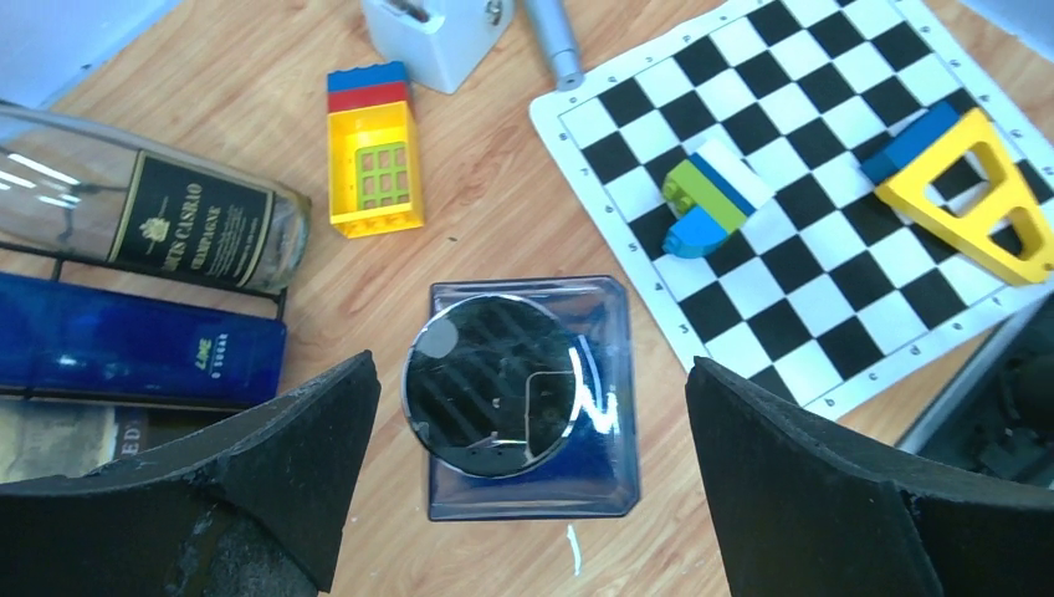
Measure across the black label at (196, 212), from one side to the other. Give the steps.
Physical span ≈ 7.1 cm
Edges: (178, 276), (208, 175)
Apparent span = √((208 − 178)² + (276 − 175)²) = 105 px
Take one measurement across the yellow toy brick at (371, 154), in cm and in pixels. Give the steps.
Physical span ≈ 10.4 cm
Edges: (367, 108), (378, 233)
Apparent span = √((378 − 367)² + (233 − 108)²) = 125 px
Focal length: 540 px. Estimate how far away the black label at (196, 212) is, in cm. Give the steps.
Distance = focal length × physical span ÷ apparent span = 540 × 7.1 ÷ 105 = 36.5 cm
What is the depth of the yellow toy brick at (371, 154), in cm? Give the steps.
Distance = focal length × physical span ÷ apparent span = 540 × 10.4 ÷ 125 = 44.9 cm
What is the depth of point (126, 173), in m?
0.316
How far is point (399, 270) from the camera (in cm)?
43.1
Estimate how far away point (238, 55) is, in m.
0.485
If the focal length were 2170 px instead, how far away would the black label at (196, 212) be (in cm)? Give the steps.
Distance = focal length × physical span ÷ apparent span = 2170 × 7.1 ÷ 105 = 146.7 cm
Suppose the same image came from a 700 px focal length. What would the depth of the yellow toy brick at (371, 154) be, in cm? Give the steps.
Distance = focal length × physical span ÷ apparent span = 700 × 10.4 ÷ 125 = 58.2 cm
